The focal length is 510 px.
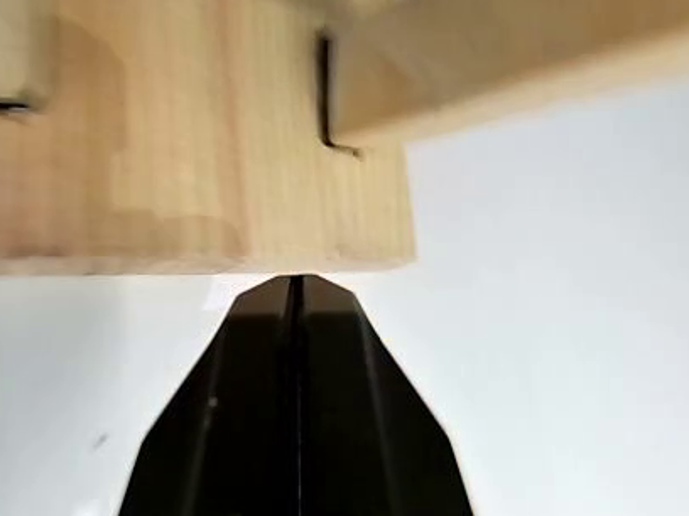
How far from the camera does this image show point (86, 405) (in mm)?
122

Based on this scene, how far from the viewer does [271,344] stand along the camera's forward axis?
0.073m

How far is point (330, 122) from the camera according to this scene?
5.33 inches

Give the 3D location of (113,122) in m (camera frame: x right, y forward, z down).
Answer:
(-0.048, 0.104, -0.028)

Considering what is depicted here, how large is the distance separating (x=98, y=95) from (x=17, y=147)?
0.019m

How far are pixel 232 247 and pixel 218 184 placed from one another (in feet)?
0.048

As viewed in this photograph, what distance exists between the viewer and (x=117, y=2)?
0.355ft

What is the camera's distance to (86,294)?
0.407 ft

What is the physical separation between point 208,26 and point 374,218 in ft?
0.211

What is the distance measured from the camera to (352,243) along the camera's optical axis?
138mm

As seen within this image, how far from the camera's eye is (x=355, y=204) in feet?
0.461

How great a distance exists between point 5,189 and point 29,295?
0.035m

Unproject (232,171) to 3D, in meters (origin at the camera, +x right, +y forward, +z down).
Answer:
(-0.027, 0.119, -0.020)

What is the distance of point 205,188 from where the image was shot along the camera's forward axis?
114 mm

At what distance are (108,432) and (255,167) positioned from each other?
0.075m

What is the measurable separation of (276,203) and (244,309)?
0.164ft

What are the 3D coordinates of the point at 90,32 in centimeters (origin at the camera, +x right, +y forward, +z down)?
(-5.3, 10.4, -4.7)

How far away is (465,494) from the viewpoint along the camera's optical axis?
6.1 cm
